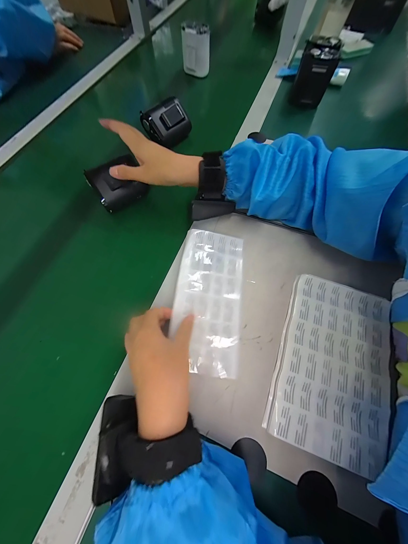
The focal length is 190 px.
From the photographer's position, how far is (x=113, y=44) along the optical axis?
2.016 feet

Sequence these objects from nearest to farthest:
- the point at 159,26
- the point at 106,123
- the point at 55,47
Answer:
the point at 106,123, the point at 55,47, the point at 159,26

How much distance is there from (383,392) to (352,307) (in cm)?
9.6

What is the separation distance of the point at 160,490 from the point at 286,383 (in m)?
0.16

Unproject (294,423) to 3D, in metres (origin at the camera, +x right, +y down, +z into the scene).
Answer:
(0.097, 0.162, 0.208)

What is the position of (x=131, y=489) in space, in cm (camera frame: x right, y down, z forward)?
(-5.1, 15.1, 13.3)

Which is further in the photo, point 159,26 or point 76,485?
point 159,26

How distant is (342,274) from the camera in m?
0.29

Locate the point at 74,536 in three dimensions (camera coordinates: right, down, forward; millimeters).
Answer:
(-125, 254, 183)

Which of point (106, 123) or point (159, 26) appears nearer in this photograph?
point (106, 123)

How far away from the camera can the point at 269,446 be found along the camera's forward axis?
0.21m

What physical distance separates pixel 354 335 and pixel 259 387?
135mm

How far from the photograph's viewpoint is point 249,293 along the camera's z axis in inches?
10.65

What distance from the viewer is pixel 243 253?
0.964 feet

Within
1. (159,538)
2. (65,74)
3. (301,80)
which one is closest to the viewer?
(159,538)

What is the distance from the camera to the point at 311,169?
10.30 inches

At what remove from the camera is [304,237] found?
30.8 cm

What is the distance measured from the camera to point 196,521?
0.12 metres

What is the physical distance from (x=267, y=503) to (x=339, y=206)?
1.065 feet

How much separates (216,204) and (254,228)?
77mm

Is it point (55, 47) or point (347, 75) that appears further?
point (55, 47)

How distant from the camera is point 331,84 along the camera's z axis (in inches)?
19.00

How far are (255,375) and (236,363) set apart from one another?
0.03 m
